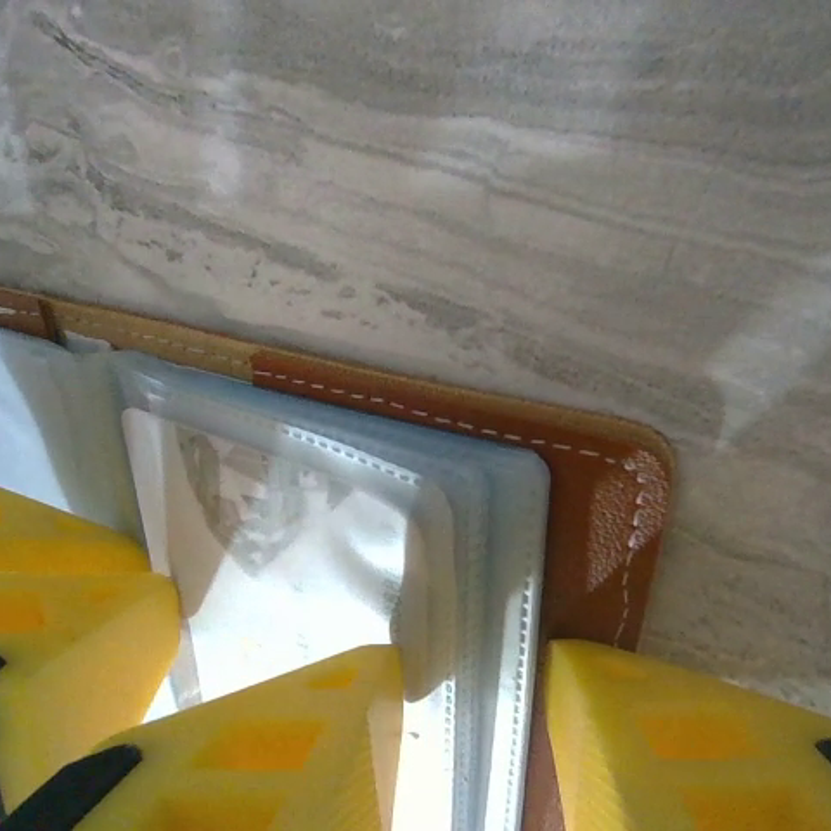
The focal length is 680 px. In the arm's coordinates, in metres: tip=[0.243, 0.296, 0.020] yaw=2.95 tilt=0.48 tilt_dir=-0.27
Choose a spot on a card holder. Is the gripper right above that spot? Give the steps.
Card holder: at (610, 463)
Spot straight below the gripper: (479, 672)
Offset right in the image: about 0.016 m
Offset up in the image: about 0.034 m
Image right, in the arm's axes = (cos(yaw), sin(yaw)) = (cos(2.95), sin(2.95)) = (-0.982, 0.190)
Image up, in the arm's axes = (-sin(yaw), cos(yaw)) = (-0.190, -0.982)
Move = offset right * image right + offset up * image up = 0.016 * (-0.982, 0.190) + 0.034 * (-0.190, -0.982) = (-0.022, -0.030) m
New position = tip + move = (0.243, 0.296) + (-0.022, -0.030) = (0.221, 0.266) m
Length of the move = sqrt((-0.022)^2 + (-0.030)^2) = 0.037 m
Lined up (within 0.02 m)? 0.037 >= 0.02, so no
